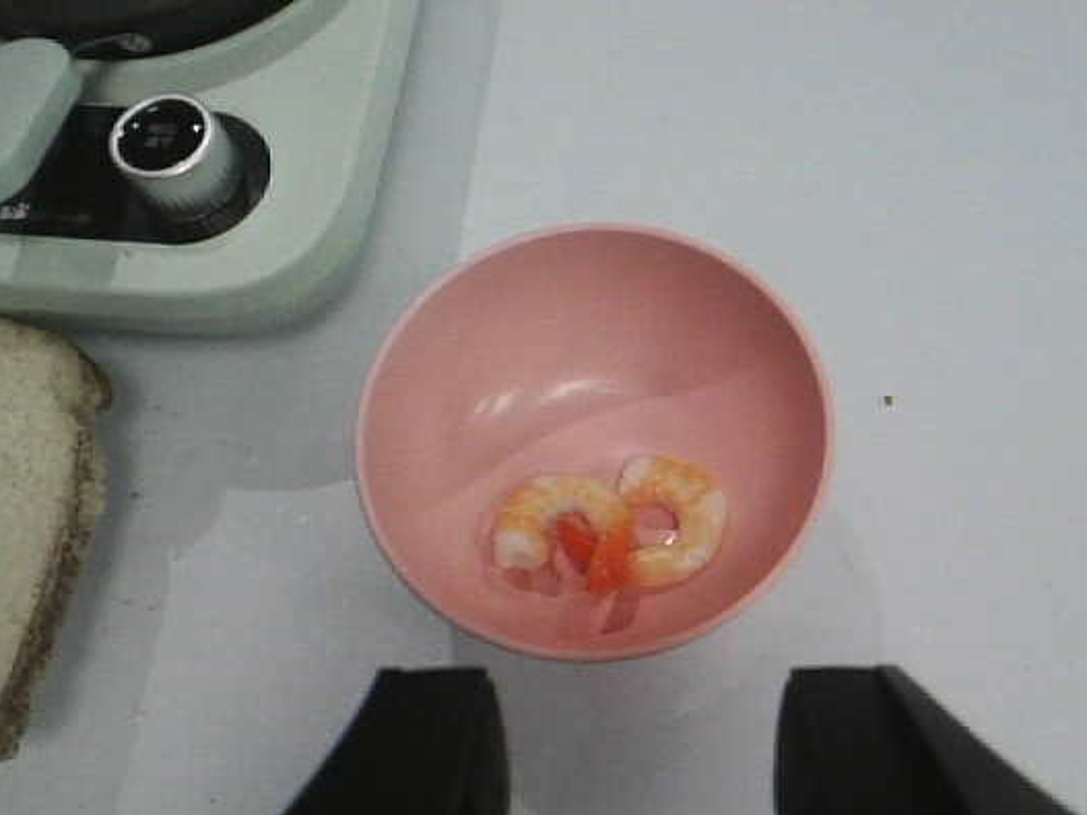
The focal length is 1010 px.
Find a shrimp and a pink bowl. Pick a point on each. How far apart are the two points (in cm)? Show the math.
Shrimp: pixel (679, 485), depth ~ 32.4 cm
Pink bowl: pixel (578, 349), depth ~ 33.7 cm
Offset across the image ~ 5.6 cm
Depth offset = 33.7 - 32.4 = 1.3 cm
Total distance = sqrt(offset across the image**2 + depth offset**2) = sqrt(5.6**2 + 1.3**2) = 5.7 cm
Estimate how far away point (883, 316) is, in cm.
36.5
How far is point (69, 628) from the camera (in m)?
0.33
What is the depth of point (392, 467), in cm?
29.7
